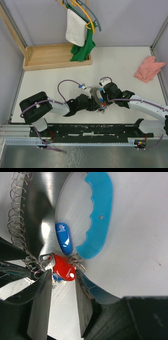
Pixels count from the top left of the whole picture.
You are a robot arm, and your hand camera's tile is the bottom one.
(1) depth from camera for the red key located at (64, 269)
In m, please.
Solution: 0.195 m
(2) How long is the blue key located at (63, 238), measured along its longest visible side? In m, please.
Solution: 0.049 m
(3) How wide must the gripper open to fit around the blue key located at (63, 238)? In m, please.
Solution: 0.018 m
